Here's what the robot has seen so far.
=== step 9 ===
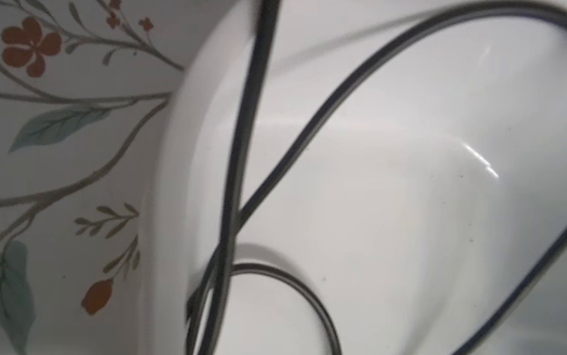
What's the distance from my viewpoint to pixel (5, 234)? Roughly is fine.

106 mm or so.

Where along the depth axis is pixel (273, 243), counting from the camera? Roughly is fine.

140 mm, roughly.

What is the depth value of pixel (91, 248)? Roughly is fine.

Close to 118 mm.

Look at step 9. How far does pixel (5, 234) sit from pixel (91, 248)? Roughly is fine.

roughly 25 mm

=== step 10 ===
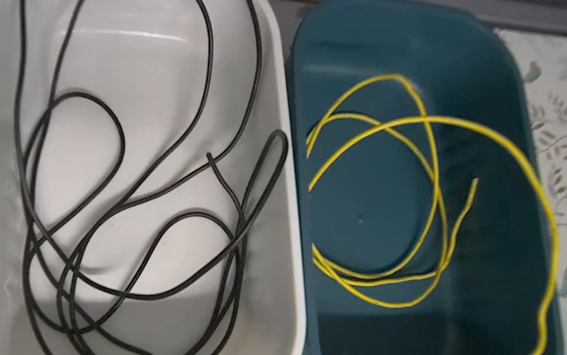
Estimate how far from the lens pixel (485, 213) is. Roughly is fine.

Looks like 358 mm.

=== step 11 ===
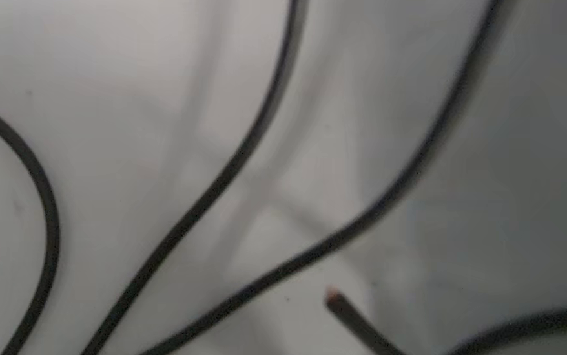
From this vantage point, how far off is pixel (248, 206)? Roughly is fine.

Approximately 103 mm.

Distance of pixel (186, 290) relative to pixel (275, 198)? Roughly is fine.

Just about 29 mm.

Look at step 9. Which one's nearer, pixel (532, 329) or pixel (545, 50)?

Pixel (545, 50) is closest.

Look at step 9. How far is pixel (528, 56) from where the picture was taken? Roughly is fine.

Its depth is about 131 mm.

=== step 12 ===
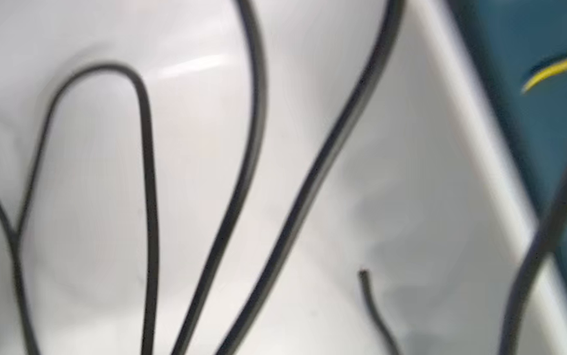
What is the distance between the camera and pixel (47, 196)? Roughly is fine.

Estimated at 151 mm.

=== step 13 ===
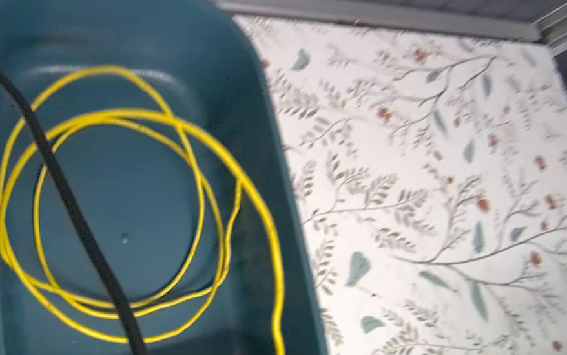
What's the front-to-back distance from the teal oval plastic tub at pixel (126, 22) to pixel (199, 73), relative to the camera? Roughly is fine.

It's 50 mm farther away.

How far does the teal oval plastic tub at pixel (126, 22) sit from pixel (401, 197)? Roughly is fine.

269 mm or so.

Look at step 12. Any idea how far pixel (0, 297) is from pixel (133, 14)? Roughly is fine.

Around 109 mm.

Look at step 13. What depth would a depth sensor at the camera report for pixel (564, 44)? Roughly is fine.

About 700 mm.

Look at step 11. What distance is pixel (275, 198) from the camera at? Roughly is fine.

It's about 104 mm away.

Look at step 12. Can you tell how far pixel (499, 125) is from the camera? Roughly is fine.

Its depth is about 135 mm.

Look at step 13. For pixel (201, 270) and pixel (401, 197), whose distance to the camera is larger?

Pixel (401, 197) is further.

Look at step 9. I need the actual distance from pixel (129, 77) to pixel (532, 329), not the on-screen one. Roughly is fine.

Somewhere around 159 mm.

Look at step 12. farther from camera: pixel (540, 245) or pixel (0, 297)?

Looks like pixel (0, 297).

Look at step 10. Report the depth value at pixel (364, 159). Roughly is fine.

Roughly 360 mm.

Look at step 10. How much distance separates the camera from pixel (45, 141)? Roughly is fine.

Around 254 mm.

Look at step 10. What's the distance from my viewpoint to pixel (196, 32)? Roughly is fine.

Around 306 mm.

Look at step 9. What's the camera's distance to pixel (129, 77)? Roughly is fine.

Somewhere near 130 mm.

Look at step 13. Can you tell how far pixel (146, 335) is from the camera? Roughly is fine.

Approximately 240 mm.

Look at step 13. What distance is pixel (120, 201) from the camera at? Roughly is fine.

Close to 256 mm.

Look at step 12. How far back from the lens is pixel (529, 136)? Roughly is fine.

Around 129 mm.

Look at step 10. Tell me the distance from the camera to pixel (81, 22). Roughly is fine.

Estimated at 271 mm.

